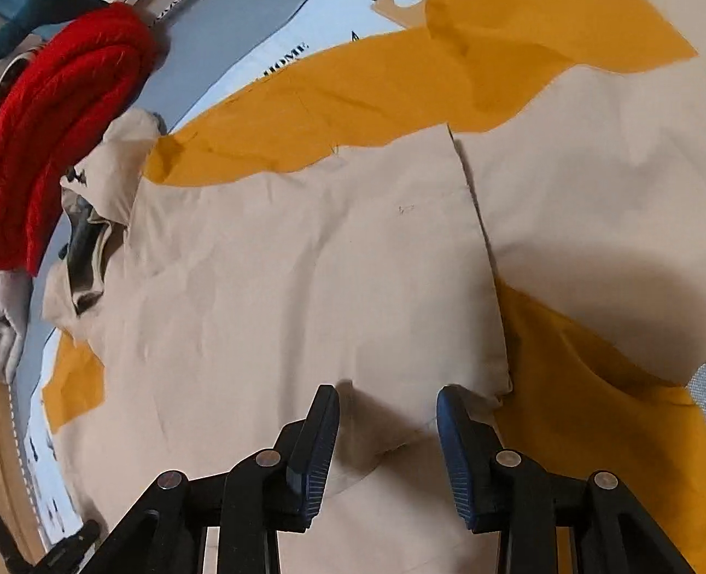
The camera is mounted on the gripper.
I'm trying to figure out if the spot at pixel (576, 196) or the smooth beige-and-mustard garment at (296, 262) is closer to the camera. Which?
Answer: spot at pixel (576, 196)
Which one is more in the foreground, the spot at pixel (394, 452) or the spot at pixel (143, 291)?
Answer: spot at pixel (394, 452)
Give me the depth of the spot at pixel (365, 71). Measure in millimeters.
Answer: 185
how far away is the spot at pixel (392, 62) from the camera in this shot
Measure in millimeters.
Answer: 179
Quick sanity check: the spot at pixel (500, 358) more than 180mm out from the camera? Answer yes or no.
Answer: No
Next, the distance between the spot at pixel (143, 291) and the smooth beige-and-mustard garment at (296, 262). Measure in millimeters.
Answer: 148
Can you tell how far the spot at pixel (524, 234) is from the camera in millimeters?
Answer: 120
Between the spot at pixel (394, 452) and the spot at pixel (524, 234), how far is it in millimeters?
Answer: 104
